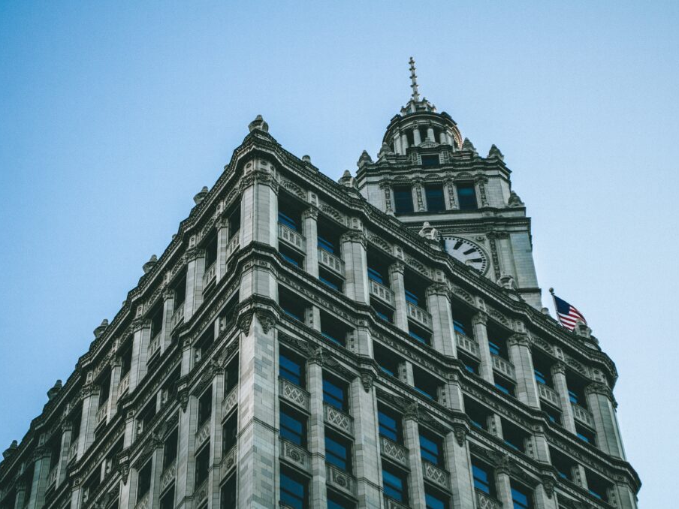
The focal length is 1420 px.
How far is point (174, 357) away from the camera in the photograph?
68217 mm

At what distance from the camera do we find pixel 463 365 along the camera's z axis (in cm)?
6959

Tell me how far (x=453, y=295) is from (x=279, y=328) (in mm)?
15763

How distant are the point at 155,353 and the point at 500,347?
723 inches

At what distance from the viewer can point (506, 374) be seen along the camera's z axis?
73600mm

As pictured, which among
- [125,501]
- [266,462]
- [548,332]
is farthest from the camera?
[548,332]

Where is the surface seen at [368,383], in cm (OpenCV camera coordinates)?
(128, 568, 6285)

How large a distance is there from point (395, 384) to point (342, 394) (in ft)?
11.6

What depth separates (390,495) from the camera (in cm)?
5898

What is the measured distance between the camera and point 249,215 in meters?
68.5

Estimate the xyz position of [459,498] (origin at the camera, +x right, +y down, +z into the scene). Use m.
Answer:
(5.14, 10.45, 61.12)

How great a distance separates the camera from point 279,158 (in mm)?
72238

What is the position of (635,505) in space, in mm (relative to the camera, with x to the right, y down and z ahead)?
(15028, 12743, 72314)

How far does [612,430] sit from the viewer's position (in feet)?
249

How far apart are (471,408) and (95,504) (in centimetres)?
1860

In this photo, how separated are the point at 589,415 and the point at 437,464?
1643cm

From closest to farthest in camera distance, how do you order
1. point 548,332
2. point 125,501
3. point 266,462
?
point 266,462
point 125,501
point 548,332

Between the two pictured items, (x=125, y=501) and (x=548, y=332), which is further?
(x=548, y=332)

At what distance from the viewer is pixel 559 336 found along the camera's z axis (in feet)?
259

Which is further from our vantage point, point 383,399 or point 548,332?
point 548,332

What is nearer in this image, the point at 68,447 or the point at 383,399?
the point at 383,399

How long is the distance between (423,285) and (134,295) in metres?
16.2

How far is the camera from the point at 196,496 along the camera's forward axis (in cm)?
5738
